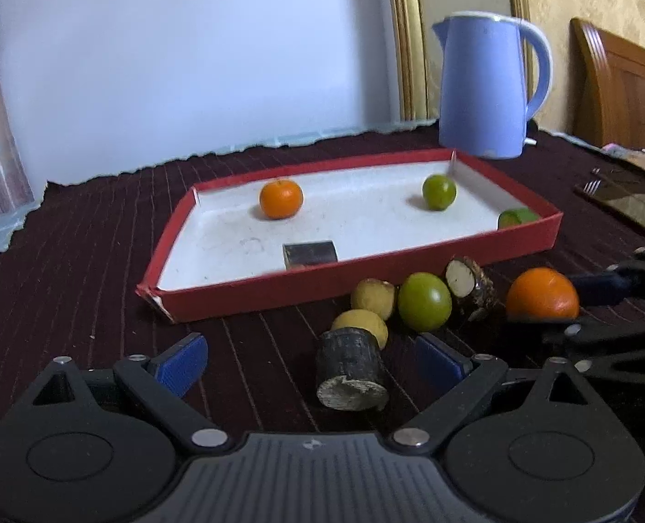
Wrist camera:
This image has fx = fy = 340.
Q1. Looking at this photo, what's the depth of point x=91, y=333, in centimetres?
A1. 20.7 cm

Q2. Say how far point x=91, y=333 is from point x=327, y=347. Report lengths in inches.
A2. 7.1 in

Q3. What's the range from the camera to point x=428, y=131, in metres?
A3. 0.584 m

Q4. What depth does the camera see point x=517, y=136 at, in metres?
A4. 0.454 m

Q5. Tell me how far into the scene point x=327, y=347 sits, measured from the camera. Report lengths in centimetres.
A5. 15.6 cm

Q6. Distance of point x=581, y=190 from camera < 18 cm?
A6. No

